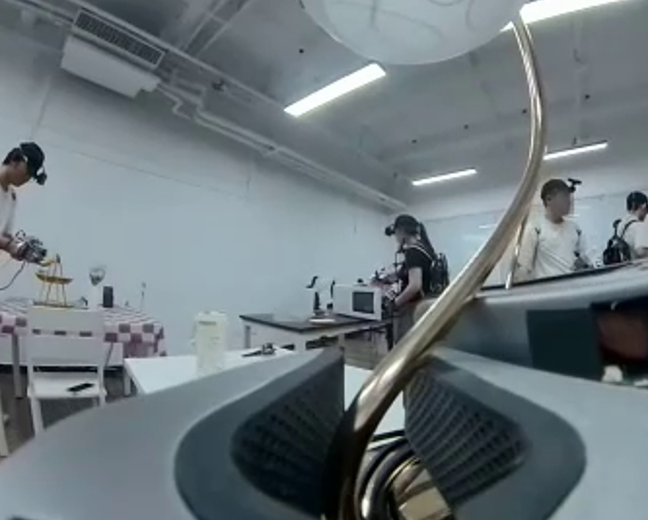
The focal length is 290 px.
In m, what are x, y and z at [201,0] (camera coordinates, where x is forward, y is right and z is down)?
(1.961, -1.205, -2.220)

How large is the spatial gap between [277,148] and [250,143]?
348 millimetres

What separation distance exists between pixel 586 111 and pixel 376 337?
204.83 inches

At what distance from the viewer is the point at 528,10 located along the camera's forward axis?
1.190 metres

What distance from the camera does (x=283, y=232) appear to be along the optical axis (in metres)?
4.362

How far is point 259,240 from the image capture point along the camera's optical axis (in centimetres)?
405.5

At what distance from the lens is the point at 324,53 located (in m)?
2.832

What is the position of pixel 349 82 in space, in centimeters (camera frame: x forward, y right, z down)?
(227.8, 18.5, -155.3)

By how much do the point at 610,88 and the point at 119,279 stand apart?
262.27 inches

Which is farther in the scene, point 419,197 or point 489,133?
point 419,197

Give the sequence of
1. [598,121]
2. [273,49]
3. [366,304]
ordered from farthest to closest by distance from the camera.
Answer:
[598,121] > [273,49] > [366,304]

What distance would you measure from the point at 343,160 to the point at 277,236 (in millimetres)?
1941

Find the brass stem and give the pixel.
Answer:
[512,213]

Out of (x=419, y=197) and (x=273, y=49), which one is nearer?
(x=273, y=49)

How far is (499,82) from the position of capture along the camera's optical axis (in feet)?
9.818

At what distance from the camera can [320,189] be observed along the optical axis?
4935mm

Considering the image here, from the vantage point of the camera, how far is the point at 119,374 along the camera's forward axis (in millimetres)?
2481

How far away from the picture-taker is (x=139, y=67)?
214.6cm
